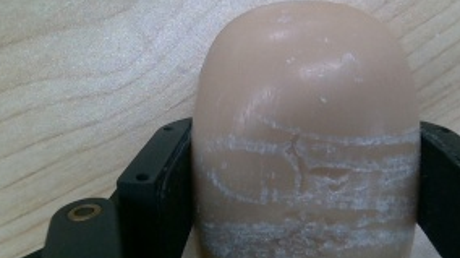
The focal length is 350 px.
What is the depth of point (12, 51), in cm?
10.1
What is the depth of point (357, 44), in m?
0.069
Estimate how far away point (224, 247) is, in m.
0.073
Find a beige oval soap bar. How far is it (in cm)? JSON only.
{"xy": [305, 132], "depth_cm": 6.7}
